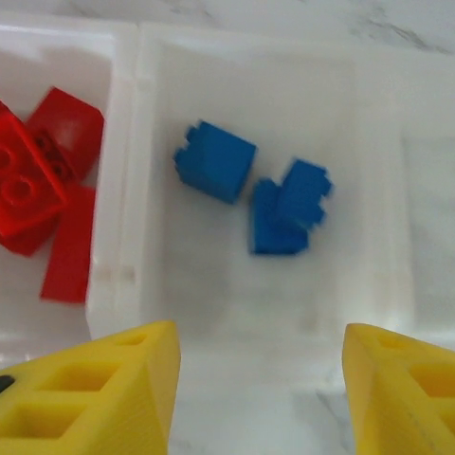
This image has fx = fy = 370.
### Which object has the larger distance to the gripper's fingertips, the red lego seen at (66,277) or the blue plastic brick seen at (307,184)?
the red lego

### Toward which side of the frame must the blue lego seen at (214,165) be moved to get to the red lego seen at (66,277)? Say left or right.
left

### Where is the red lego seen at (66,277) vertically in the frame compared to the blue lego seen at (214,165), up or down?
down

